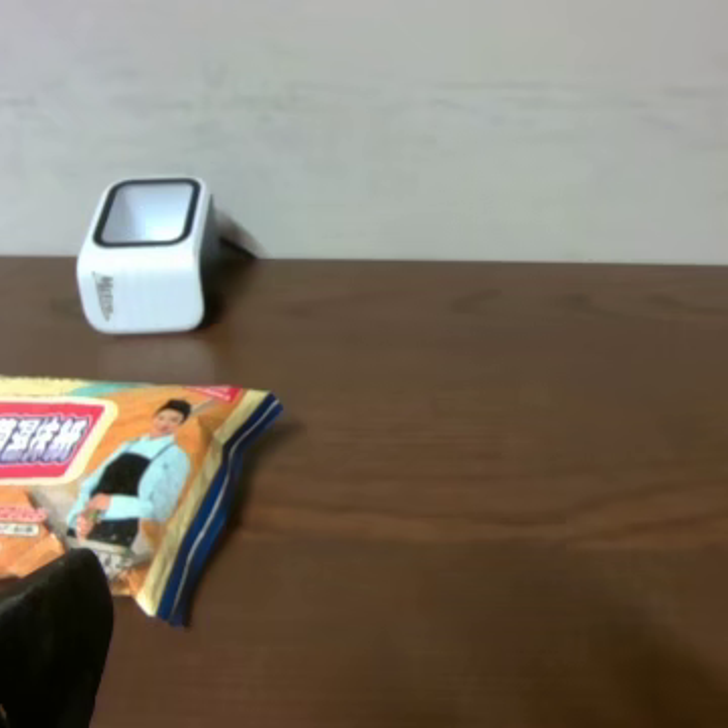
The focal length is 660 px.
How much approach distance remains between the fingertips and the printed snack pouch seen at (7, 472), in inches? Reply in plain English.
Along the gripper's pointing direction, the printed snack pouch seen at (7, 472) lies ahead of the fingertips by 7.3 inches.
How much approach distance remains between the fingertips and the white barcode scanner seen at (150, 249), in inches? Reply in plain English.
Along the gripper's pointing direction, the white barcode scanner seen at (150, 249) lies ahead of the fingertips by 15.2 inches.
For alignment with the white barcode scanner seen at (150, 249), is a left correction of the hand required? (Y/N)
Y.
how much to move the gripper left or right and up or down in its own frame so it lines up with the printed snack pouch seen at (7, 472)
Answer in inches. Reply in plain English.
Aligning the claw with the printed snack pouch seen at (7, 472) in the gripper frame takes 7.9 inches left and 4.1 inches down.
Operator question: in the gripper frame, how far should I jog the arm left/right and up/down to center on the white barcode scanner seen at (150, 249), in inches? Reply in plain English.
To line the gripper up with the white barcode scanner seen at (150, 249) in its own frame, it should move 8.0 inches left and 2.0 inches down.
